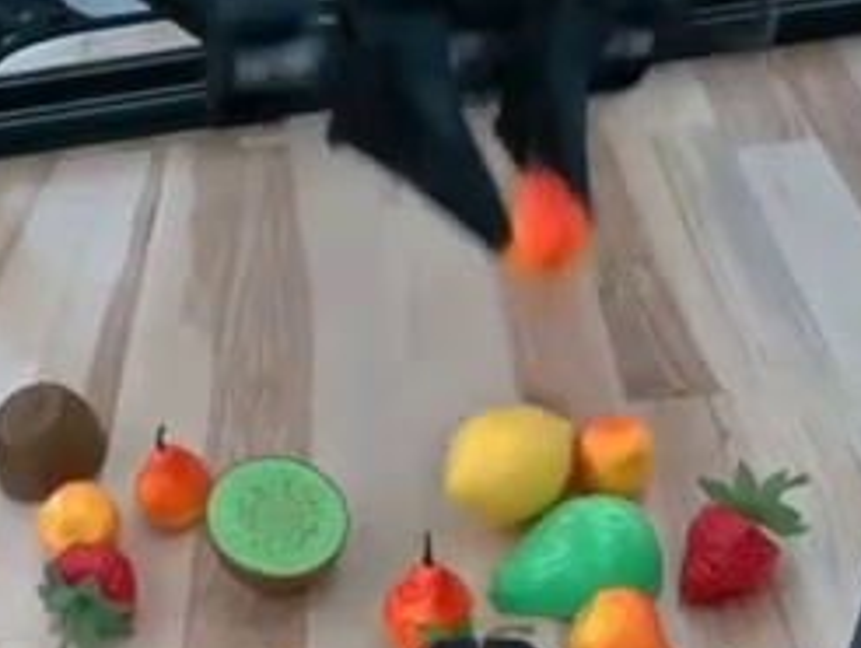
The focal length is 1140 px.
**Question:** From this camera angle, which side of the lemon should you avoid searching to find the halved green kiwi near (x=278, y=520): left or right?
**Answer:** right

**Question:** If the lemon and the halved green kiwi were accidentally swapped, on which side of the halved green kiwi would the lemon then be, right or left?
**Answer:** left

